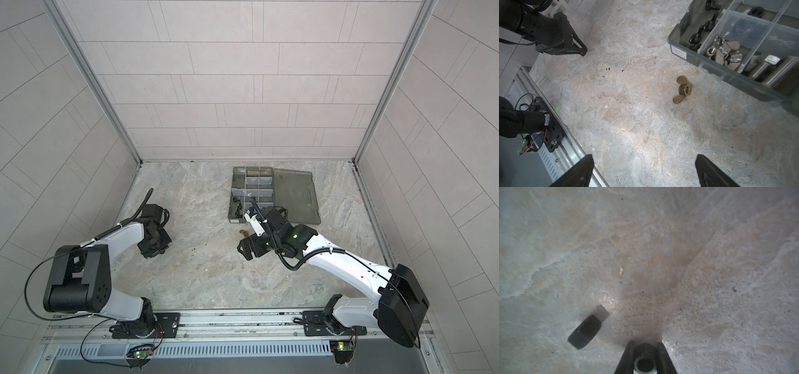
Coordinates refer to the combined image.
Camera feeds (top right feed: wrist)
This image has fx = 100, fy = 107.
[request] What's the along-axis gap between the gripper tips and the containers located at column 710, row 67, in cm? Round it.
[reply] Roughly 12 centimeters ahead of the tips.
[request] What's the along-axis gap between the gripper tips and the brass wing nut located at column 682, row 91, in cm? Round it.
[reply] Roughly 13 centimeters ahead of the tips.
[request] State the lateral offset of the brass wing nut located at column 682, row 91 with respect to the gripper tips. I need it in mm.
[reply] Around 79 millimeters to the right.
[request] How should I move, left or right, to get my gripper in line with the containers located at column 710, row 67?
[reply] Should be right.
